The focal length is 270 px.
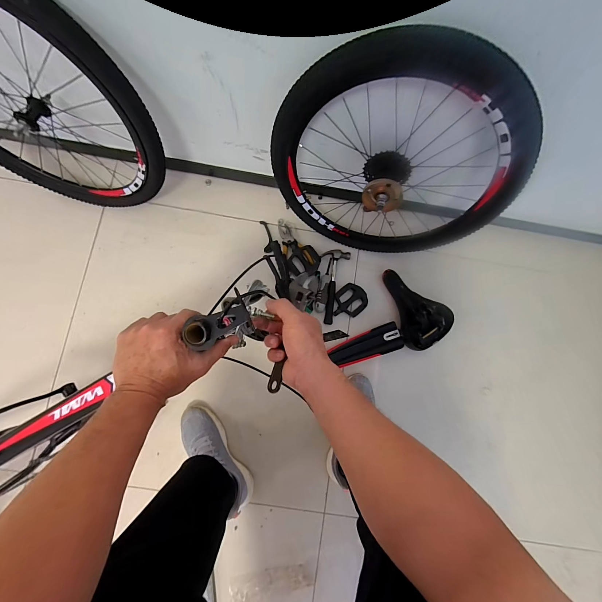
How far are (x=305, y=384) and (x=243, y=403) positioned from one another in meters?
0.522

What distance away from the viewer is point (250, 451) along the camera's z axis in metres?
0.778

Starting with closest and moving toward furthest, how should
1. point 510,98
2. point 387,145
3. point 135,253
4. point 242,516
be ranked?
point 510,98
point 387,145
point 242,516
point 135,253

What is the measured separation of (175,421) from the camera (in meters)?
0.787

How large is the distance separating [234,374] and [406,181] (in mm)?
680

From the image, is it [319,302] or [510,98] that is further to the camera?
[319,302]

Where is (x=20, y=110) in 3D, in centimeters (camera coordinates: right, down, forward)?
(-58.6, -39.9, 57.5)

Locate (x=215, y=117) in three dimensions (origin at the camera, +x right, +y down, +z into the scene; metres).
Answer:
(-0.198, -0.426, 0.638)

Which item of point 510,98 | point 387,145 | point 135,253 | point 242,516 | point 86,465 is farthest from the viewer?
point 135,253

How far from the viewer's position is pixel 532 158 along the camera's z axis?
461 mm

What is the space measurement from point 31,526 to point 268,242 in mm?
730

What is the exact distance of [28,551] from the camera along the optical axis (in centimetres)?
18.1

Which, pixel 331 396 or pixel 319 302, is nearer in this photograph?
pixel 331 396

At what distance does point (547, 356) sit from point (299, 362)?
2.932 feet

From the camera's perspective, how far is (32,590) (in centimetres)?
16.9

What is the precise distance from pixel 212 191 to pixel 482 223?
734mm

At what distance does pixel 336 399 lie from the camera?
31.7 cm

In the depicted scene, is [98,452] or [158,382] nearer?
[98,452]

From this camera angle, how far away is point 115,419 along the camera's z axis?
0.282m

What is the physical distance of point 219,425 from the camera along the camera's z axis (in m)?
0.761

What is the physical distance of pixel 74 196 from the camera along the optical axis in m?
0.796

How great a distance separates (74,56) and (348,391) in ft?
2.298

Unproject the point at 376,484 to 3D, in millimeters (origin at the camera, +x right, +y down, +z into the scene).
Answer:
(73, 177, 264)
